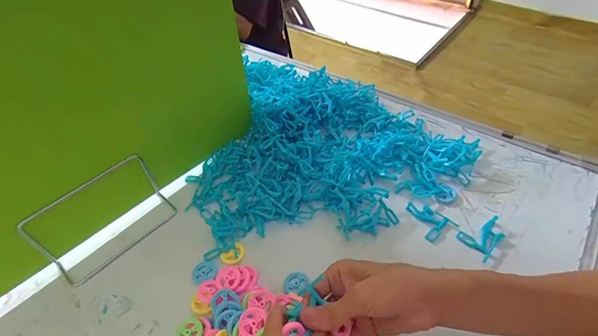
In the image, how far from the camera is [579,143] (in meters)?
1.224

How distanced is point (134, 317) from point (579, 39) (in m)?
2.046

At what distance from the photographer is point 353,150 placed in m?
0.506

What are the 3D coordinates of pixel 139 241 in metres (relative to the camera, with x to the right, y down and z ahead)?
(-0.212, 0.098, 0.450)

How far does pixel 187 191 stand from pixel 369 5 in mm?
2063

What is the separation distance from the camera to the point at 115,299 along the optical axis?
1.289 feet

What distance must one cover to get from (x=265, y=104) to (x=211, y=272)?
0.856 ft

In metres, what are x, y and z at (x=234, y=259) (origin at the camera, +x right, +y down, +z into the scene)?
(-0.078, 0.112, 0.414)

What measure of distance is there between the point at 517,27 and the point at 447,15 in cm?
37.4

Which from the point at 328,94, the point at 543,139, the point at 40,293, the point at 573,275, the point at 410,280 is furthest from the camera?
the point at 543,139

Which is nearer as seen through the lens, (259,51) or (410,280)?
(410,280)

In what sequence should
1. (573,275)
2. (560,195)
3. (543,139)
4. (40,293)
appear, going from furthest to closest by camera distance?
(543,139) → (560,195) → (40,293) → (573,275)

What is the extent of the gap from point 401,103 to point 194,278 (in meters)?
0.442

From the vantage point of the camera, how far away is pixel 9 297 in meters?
0.402

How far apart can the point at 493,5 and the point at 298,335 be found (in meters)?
2.055

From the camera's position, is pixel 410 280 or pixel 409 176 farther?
pixel 409 176

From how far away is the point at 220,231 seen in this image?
1.413 feet

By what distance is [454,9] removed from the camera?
5.996 feet

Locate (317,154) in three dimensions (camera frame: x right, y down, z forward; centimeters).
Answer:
(2.9, -2.1, 52.1)

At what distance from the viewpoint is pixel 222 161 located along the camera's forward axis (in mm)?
516

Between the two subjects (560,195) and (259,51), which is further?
(259,51)

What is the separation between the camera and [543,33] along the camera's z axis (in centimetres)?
161.1

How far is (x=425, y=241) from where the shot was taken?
416 mm
